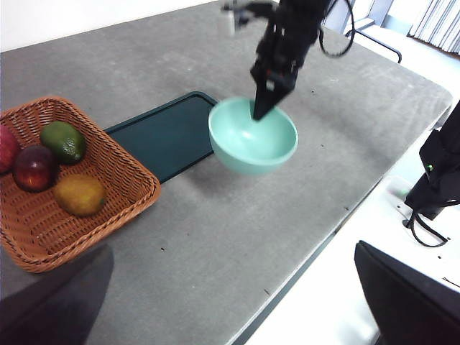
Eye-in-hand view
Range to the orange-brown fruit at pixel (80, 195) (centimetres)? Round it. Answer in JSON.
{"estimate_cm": 44}
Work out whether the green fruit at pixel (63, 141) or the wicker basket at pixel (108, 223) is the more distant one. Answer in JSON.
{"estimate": "green fruit"}
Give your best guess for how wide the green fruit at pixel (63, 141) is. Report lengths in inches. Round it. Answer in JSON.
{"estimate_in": 2}
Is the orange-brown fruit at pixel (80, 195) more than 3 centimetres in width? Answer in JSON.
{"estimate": true}
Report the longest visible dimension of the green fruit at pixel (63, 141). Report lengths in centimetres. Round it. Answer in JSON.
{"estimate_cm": 7}
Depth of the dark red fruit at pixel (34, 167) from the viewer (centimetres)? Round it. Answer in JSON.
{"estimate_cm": 46}
